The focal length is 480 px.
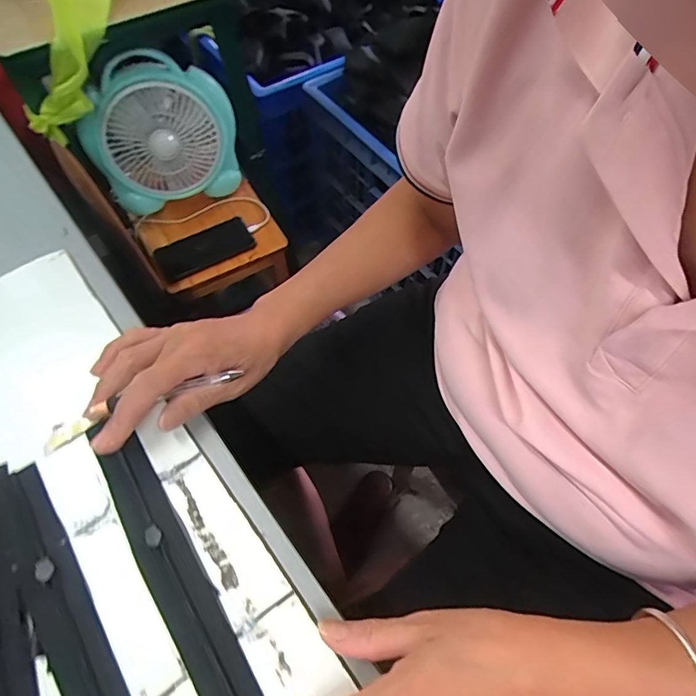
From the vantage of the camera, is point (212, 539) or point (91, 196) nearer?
point (212, 539)

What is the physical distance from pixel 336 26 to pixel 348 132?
46.4cm

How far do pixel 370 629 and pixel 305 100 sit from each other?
39.82 inches

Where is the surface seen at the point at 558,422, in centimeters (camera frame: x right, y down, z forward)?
(12.9, 4.6, 29.2)

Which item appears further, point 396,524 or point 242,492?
point 396,524

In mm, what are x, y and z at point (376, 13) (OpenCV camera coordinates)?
(74, -888, 1266)

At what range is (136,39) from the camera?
68.5 centimetres

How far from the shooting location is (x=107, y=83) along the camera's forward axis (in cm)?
70.6

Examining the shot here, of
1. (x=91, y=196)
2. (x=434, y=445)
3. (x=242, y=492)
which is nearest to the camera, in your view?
(x=242, y=492)

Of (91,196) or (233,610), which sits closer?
(233,610)

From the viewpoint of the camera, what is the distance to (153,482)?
330mm

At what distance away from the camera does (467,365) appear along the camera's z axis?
0.384 meters

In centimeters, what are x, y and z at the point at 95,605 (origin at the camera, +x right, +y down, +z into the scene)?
(-15.6, 16.0, 29.5)

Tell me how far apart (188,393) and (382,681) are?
214 mm

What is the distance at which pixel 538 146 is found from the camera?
234 mm

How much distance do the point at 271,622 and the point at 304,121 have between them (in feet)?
3.278

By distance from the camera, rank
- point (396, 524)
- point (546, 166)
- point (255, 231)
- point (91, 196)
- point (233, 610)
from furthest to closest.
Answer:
point (396, 524) > point (255, 231) > point (91, 196) > point (233, 610) > point (546, 166)

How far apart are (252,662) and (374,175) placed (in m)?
0.884

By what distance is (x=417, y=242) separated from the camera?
442 millimetres

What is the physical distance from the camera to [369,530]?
3.350 ft

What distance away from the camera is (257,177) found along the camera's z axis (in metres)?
0.973

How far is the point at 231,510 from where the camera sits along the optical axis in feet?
1.065

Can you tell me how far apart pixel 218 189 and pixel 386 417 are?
0.589m
